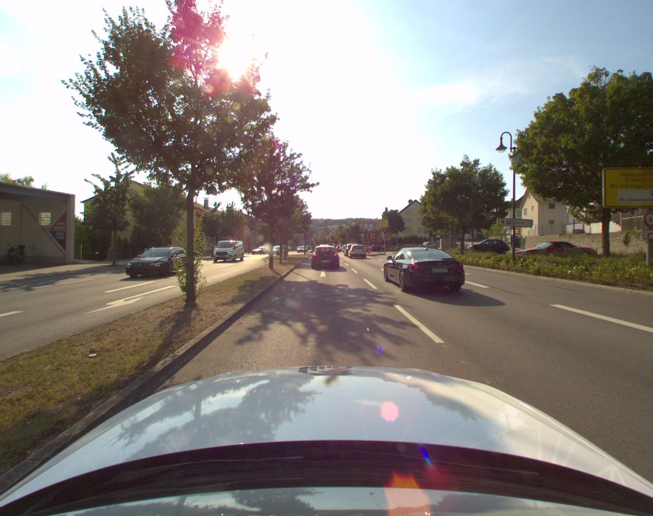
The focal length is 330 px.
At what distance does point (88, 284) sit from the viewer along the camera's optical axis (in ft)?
43.5

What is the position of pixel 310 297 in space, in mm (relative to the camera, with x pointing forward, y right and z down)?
(9476, -479, 1116)

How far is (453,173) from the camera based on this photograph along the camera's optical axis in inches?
968

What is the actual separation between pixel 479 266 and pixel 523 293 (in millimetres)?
9721

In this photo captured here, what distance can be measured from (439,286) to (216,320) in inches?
250

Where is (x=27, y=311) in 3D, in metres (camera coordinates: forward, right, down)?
(7.94, -7.34, 1.28)

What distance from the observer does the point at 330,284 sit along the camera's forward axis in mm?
12422

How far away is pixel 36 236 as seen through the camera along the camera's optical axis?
2437cm

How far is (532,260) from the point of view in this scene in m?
14.8

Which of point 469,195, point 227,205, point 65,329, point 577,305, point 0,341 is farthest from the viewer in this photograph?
point 227,205

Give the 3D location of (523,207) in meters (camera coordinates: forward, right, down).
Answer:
(69.38, 41.55, -10.65)

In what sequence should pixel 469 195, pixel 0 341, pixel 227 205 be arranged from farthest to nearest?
pixel 227 205
pixel 469 195
pixel 0 341

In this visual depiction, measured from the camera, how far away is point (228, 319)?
631cm

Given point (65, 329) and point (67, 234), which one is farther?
point (67, 234)

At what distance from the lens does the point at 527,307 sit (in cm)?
765

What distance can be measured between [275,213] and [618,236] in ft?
98.1

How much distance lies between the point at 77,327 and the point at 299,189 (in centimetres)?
1282

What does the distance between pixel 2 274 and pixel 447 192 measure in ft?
91.4

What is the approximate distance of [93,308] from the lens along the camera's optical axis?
26.2 ft

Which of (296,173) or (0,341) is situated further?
(296,173)

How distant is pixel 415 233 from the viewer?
262 feet

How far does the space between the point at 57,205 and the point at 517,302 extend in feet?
98.5
